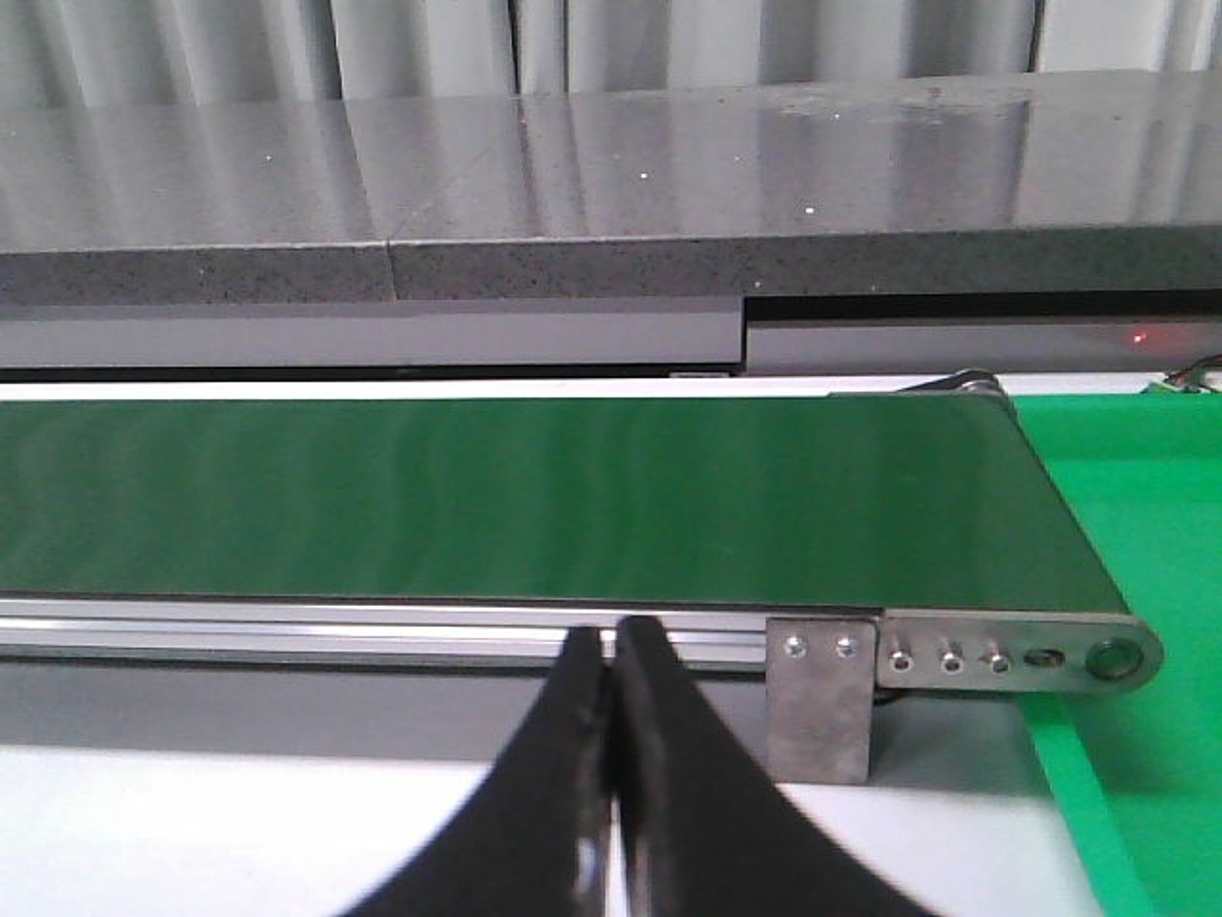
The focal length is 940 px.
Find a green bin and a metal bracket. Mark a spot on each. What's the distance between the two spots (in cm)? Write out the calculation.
Green bin: pixel (1129, 765), depth ≈ 31.4 cm
Metal bracket: pixel (823, 696), depth ≈ 30.1 cm
Offset across the image ≈ 10.7 cm
Depth offset = 31.4 − 30.1 = 1.3 cm
Distance = √(offset across the image² + depth offset²) = √(10.7² + 1.3²) = 10.8 cm
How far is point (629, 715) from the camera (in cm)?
9.0
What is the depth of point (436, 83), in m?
1.157
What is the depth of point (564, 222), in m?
0.607
